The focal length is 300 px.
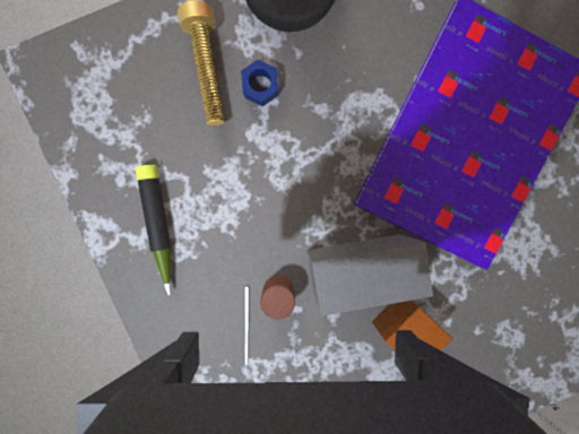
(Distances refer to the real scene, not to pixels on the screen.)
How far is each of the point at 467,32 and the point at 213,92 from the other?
23.9 cm

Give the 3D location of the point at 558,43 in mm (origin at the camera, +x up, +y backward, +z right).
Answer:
(167, -286, 259)

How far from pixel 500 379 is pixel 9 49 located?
22.83 inches

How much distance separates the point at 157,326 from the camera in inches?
11.68

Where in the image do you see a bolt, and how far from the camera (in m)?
(199, 26), 0.256 m

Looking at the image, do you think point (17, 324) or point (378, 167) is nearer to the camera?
point (378, 167)

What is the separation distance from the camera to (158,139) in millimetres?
283

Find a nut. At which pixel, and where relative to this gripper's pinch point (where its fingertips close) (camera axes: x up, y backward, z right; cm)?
(256, 72), offset (20.5, -10.8, -3.5)

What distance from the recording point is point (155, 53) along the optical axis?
27.8 cm

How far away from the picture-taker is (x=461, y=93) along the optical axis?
27.6 centimetres

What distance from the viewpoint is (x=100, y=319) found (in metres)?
1.033

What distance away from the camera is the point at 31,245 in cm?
100.9

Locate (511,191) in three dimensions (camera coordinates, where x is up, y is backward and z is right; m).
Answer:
(0.024, -0.284, 0.213)

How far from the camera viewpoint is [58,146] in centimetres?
28.2

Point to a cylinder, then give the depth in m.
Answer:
[277, 297], 0.263 m

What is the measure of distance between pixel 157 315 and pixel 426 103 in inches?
13.04

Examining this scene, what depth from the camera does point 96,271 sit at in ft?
3.348

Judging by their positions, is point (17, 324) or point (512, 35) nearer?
point (512, 35)

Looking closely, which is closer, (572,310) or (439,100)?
(439,100)

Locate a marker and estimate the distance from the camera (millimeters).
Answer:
(155,219), 271 millimeters

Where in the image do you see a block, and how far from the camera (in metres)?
[369,274], 0.244 metres

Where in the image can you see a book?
(473, 133)

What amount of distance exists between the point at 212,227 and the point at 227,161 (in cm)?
6.7
